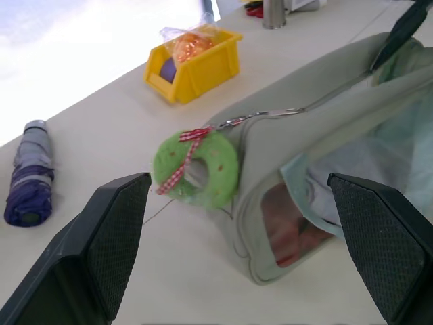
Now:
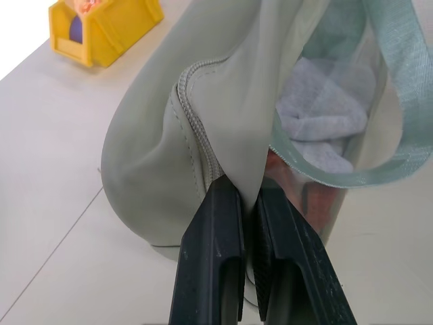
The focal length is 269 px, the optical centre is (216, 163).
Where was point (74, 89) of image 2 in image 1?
[154, 116]
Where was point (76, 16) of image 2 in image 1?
[169, 59]
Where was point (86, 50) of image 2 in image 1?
[173, 89]
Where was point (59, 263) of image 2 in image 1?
hidden
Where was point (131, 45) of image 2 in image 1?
[208, 90]
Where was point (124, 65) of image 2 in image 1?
[198, 106]
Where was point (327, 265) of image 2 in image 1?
on the gripper
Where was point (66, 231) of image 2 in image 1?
hidden
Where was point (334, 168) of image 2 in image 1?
hidden
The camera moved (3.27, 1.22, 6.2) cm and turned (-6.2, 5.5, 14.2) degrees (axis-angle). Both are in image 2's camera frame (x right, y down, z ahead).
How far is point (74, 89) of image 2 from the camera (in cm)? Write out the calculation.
In image 1: (154, 116)
Lens distortion: small
Corrected for the turn = (154, 116) rotated by (6.2, -5.5, -14.2) degrees = (111, 105)
Parallax in x = 111 - 74 = 37 px
Pixels from centre = 111 - 216 = -105 px
Depth = (focal length * move right - pixels from centre * move ahead) / parallax = (269 * 3.27 - (-105) * 6.2) / 37 = (879.63 - (-651)) / 37 = 1530.63 / 37 = 41.4 cm
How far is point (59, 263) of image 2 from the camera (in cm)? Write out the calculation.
In image 1: hidden, so can't triangulate
Depth: about 25.0 cm
